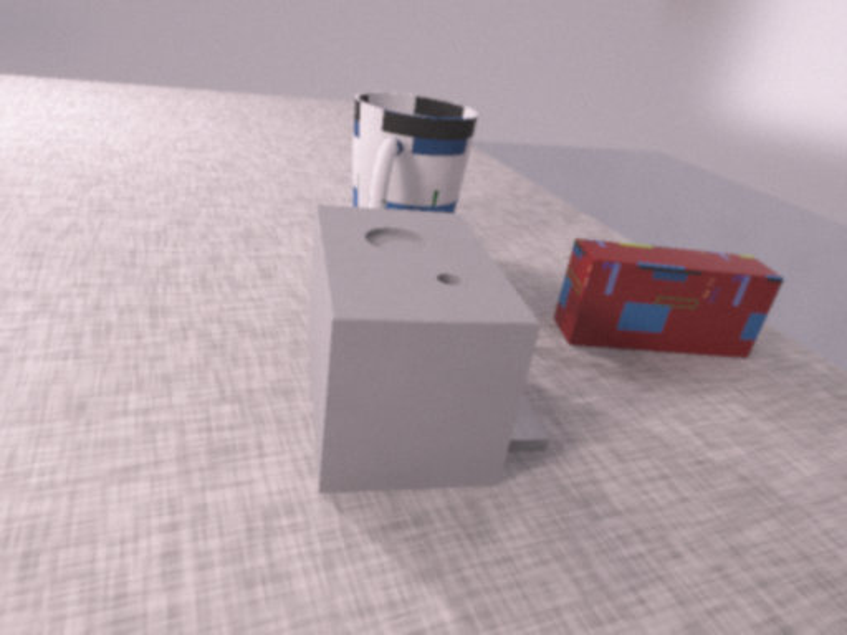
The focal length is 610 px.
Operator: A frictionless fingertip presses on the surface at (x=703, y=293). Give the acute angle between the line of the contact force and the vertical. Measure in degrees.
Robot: 90°
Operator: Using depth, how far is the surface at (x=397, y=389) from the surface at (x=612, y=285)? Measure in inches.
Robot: 7.0 inches
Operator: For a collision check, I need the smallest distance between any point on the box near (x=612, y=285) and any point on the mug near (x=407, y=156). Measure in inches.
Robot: 3.5 inches
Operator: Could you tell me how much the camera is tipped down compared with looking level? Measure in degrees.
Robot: 28°
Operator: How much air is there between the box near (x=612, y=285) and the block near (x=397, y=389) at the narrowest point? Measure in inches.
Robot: 3.1 inches
